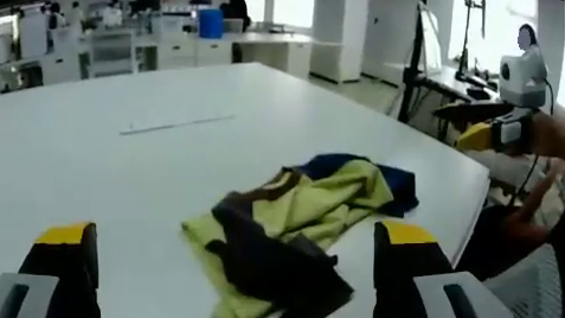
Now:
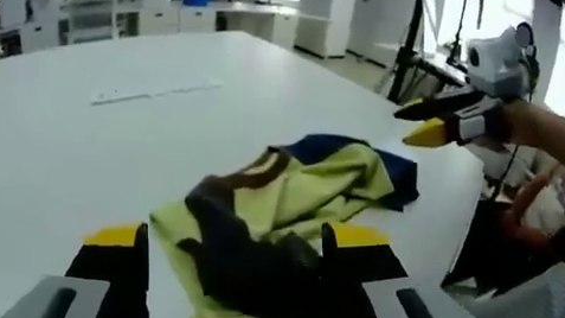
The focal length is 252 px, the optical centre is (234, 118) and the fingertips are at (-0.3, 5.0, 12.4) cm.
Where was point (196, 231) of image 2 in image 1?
[222, 234]
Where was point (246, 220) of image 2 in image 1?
[263, 225]
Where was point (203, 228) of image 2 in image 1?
[227, 232]
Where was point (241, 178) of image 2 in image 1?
[259, 192]
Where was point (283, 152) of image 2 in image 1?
[295, 171]
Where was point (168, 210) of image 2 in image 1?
[197, 219]
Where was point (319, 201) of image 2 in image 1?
[324, 209]
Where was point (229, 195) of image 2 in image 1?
[249, 206]
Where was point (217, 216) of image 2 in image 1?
[240, 223]
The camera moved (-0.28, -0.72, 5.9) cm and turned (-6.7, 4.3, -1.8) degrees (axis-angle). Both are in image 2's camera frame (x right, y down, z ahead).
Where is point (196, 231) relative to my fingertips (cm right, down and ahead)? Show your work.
In image 1: (222, 234)
Lens distortion: small
Corrected for the turn = (222, 234) rotated by (6.7, -4.3, 1.8) degrees = (201, 200)
Shift in y = 200 − 231 = -31 px
Pixels from centre = 200 − 118 = 82 px
Depth = (focal length × move down − pixels from centre × move ahead) / shift = (252 × (-0.72) − 82 × 5.9) / (-31) = (-181.44 − 483.8) / (-31) = -665.24 / (-31) = 21.5 cm
Right of the camera ≈ -3.5 cm
Down from the camera ≈ 10.5 cm
From the fingertips = (right, down, depth) − fingertips = (-3.5, 10.5, 21.5) − (-0.3, 5.0, 12.4) = (-3.2, 5.5, 9.1) cm
If I closed now, would that point be between the fingertips? no
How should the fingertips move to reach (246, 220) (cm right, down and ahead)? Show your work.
In image 1: (263, 225)
Lens distortion: small
Corrected for the turn = (263, 225) rotated by (6.7, -4.3, 1.8) degrees = (240, 192)
Shift in y = 192 − 220 = -28 px
Pixels from centre = 192 − 118 = 74 px
Depth = (focal length × move down − pixels from centre × move ahead) / shift = (252 × (-0.72) − 74 × 5.9) / (-28) = (-181.44 − 436.6) / (-28) = -618.04 / (-28) = 22.1 cm
Right of the camera ≈ 1.1 cm
Down from the camera ≈ 9.5 cm
From the fingertips = (right, down, depth) − fingertips = (1.1, 9.5, 22.1) − (-0.3, 5.0, 12.4) = (1.4, 4.5, 9.7) cm
If I closed now, would that point be between the fingertips? no
